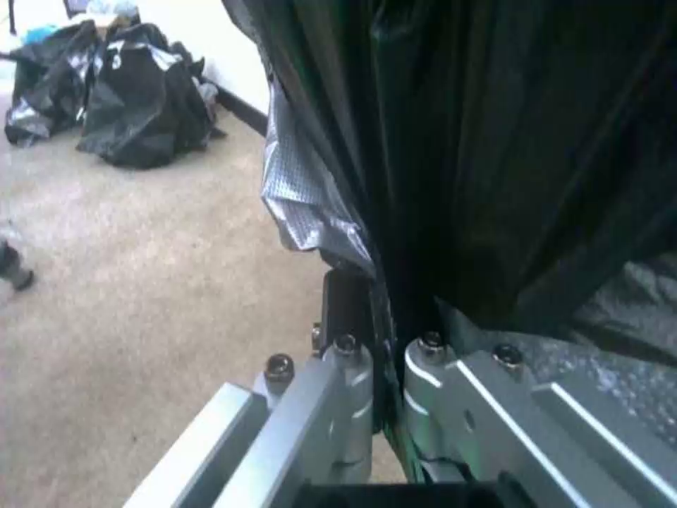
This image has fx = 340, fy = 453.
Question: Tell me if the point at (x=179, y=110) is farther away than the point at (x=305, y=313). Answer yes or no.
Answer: yes

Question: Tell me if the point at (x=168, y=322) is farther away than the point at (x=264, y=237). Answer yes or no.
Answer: no

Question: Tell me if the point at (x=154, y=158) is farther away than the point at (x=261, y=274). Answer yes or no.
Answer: yes

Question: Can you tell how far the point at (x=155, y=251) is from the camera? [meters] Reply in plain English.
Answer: The distance from the camera to the point at (x=155, y=251) is 0.648 metres.

